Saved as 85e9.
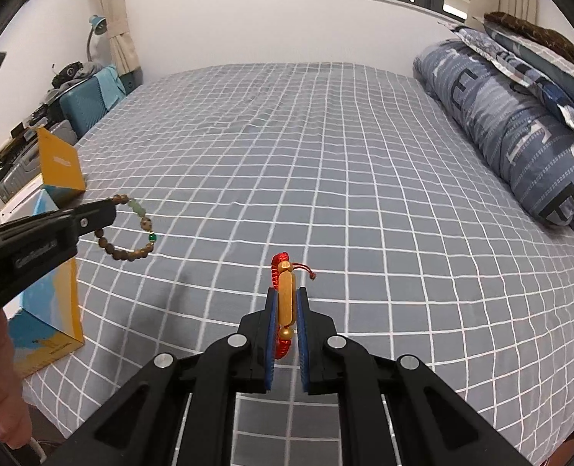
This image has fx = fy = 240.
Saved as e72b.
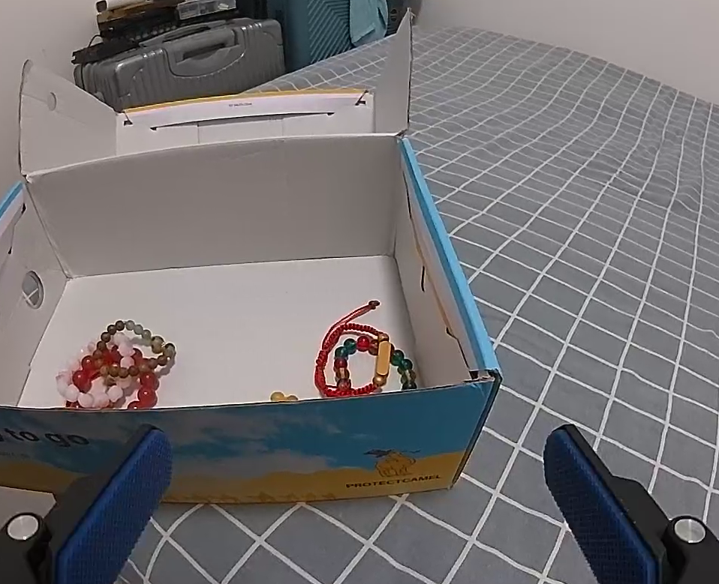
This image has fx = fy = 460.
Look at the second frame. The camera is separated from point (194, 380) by 31.6cm.
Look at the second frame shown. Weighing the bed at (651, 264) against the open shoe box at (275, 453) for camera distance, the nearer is the open shoe box.
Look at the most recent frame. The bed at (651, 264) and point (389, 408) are 41.1cm apart.
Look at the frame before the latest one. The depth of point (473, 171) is 43.6cm.
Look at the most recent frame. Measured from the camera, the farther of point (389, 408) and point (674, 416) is point (674, 416).
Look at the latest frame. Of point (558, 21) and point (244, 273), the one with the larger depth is point (558, 21).
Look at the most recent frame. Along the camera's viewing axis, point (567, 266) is 42.6cm out.
